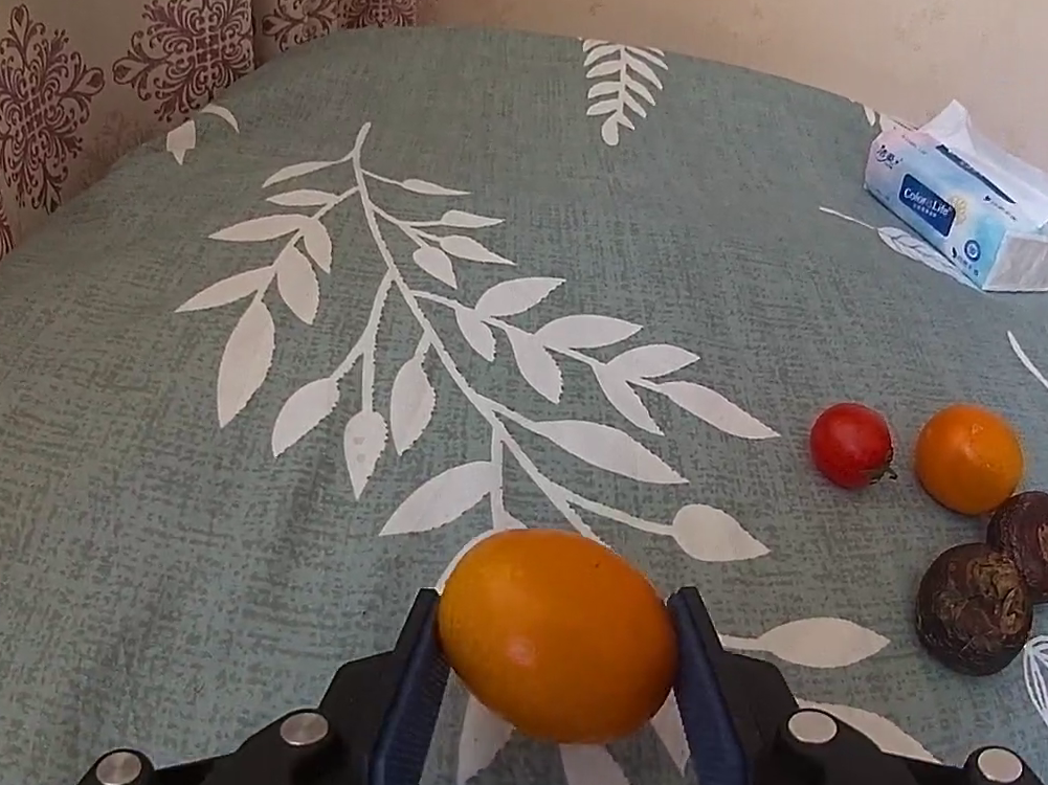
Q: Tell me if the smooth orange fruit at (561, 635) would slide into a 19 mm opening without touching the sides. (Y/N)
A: N.
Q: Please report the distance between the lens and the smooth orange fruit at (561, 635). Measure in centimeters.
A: 9.7 cm.
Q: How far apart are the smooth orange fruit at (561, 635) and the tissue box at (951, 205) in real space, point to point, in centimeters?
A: 36.9 cm.
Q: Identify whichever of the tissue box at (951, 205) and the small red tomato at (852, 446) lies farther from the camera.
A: The tissue box.
